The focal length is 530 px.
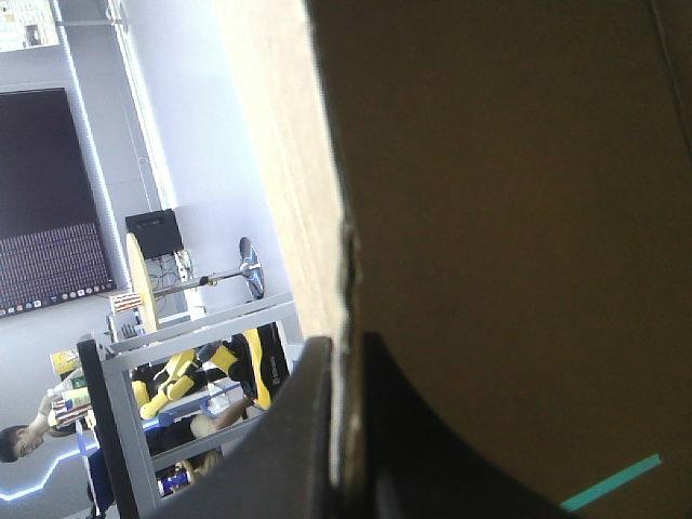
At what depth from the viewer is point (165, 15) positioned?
3.937m

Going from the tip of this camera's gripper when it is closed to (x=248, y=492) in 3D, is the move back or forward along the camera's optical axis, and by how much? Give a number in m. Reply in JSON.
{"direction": "back", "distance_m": 0.057}

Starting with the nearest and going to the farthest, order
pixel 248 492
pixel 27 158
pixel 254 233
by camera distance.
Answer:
1. pixel 248 492
2. pixel 254 233
3. pixel 27 158

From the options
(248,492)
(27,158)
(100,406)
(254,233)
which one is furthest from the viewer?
(27,158)

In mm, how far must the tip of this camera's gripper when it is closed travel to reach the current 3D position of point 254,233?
3421

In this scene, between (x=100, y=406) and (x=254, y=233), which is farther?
(x=254, y=233)

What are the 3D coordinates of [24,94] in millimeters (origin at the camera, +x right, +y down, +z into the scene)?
(-2620, -1144, 4466)

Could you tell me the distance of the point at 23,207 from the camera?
14.280 ft

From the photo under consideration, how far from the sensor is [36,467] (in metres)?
3.925

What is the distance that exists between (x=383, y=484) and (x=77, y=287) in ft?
15.999

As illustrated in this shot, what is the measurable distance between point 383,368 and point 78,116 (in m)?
5.131

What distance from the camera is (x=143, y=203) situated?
4.643 m

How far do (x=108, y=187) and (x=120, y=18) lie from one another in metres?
1.489

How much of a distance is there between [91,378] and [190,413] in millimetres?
2103

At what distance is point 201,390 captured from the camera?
4.048 m

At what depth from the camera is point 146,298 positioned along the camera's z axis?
4009 mm

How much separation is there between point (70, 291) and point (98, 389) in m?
2.657

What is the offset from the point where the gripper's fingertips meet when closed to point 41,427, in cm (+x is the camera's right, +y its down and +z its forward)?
(-208.8, 132.6, 364.0)

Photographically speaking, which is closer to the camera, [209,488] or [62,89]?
[209,488]

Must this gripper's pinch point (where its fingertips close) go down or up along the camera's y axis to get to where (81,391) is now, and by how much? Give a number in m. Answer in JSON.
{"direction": "down", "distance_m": 1.029}

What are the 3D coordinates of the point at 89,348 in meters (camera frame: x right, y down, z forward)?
(-0.969, 0.446, 2.072)

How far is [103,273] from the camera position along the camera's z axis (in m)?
4.487

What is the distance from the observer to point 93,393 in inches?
80.98

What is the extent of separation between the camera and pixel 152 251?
449.1cm

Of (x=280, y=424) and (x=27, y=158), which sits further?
(x=27, y=158)

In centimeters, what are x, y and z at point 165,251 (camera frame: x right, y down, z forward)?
(-148.3, 15.7, 453.1)

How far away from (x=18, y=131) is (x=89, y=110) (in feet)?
1.835
